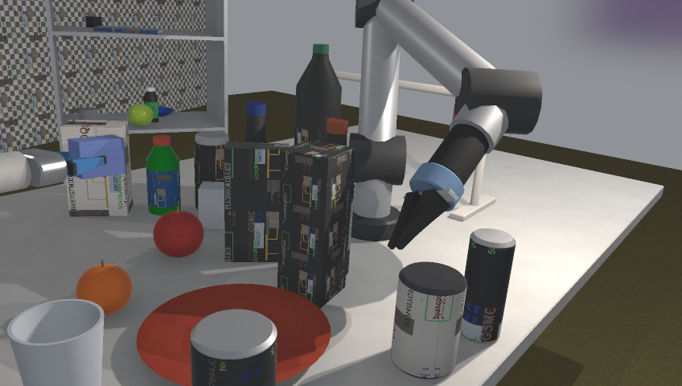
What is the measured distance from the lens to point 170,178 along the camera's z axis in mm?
995

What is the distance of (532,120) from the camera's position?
73.1 cm

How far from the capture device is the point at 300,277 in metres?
0.733

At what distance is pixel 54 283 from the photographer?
75.3 cm

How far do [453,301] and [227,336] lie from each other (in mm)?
239

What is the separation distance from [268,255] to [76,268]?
0.275 metres

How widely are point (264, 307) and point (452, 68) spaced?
16.53 inches

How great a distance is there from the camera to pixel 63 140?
3.063 ft

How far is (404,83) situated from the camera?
1166mm

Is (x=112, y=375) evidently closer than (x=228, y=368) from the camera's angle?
No

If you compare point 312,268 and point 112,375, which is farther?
point 312,268

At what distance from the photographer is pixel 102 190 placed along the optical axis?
0.973 metres

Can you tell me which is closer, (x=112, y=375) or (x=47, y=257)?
(x=112, y=375)

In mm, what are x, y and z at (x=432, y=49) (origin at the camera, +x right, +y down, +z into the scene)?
(135, -213, 821)

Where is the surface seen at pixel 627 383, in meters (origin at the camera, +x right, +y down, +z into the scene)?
(0.892, 0.594, 1.721)

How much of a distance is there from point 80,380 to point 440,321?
0.344 m

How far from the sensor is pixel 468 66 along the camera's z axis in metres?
0.770
